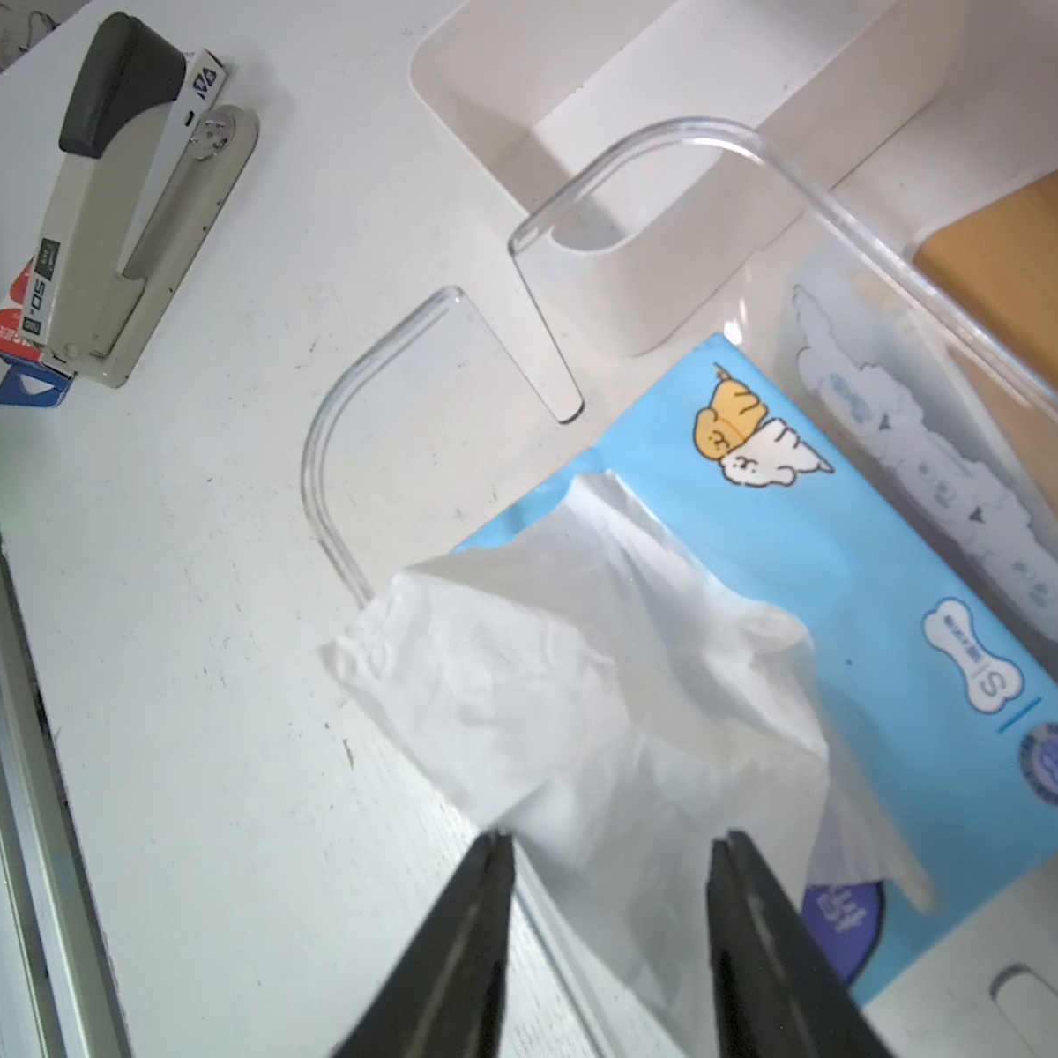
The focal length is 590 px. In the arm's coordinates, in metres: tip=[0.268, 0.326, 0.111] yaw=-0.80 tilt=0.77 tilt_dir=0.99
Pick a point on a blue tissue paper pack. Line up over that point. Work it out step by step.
Blue tissue paper pack: at (994, 773)
Going straight down, the gripper lands at: (604, 864)
Error right in the picture ~ 0.073 m
Error up in the picture ~ 0.011 m
Picture right, in the arm's axes = (cos(yaw), sin(yaw)) = (cos(-0.80), sin(-0.80)) = (0.697, -0.717)
Picture up, in the arm's axes = (-sin(yaw), cos(yaw)) = (0.717, 0.697)
Move = error right * picture right + error up * picture up = 0.073 * (0.697, -0.717) + 0.011 * (0.717, 0.697) = (0.059, -0.045) m
Goal = tip + move = (0.268, 0.326) + (0.059, -0.045) = (0.327, 0.281) m
Distance to move = sqrt(0.059**2 + (-0.045)**2) = 0.074 m
Lined up to begin with (within 0.02 m)? 0.074 >= 0.02, so no
